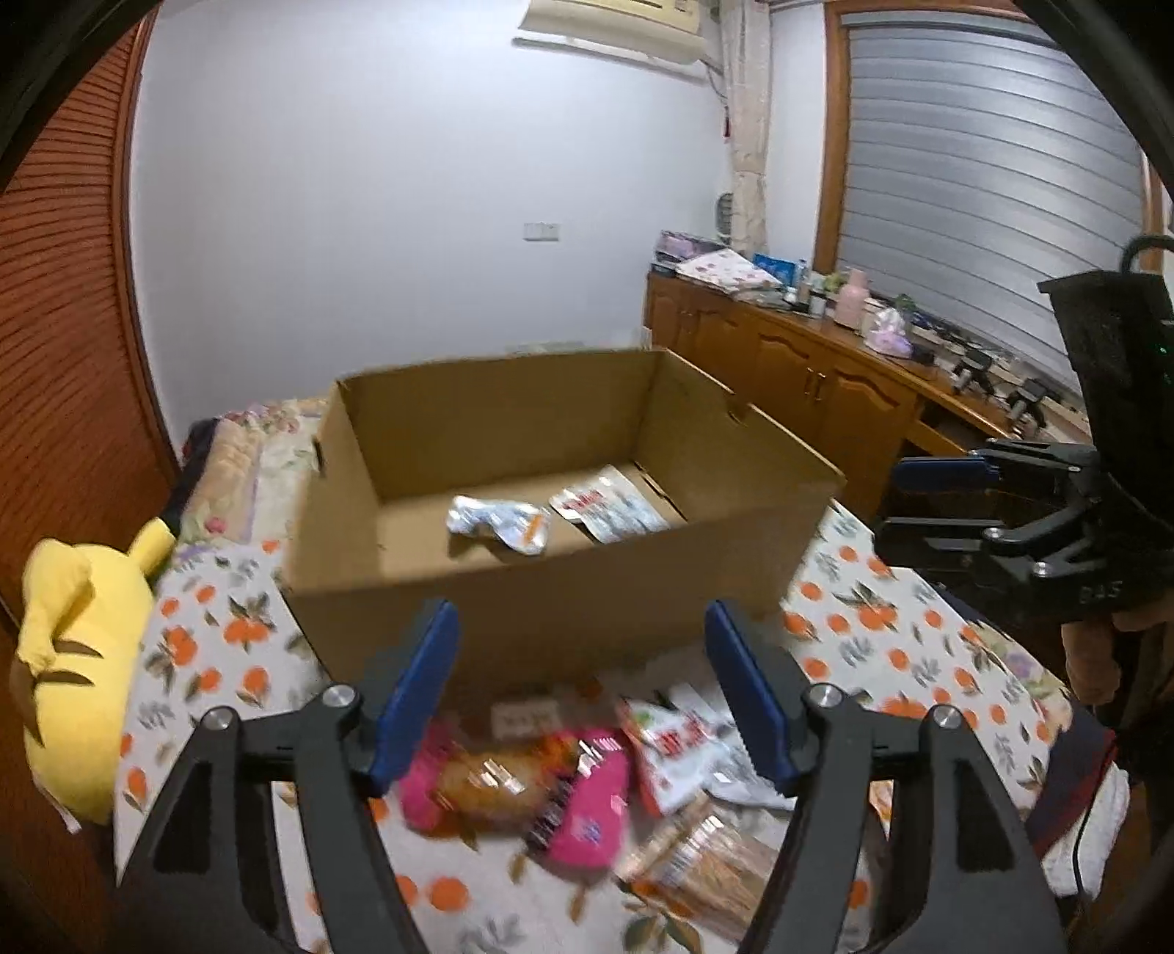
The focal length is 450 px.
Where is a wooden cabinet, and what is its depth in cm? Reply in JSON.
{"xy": [793, 382], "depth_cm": 149.2}
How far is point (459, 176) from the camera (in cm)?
154.8
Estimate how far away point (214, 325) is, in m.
1.386
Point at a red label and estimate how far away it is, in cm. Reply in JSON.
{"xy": [610, 507], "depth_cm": 39.3}
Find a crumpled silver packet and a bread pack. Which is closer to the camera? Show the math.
Crumpled silver packet: at (500, 519), depth: about 35.8 cm
Bread pack: at (485, 786), depth: about 17.1 cm
Compare the depths: 17.1 < 35.8
Answer: bread pack
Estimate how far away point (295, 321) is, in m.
1.579
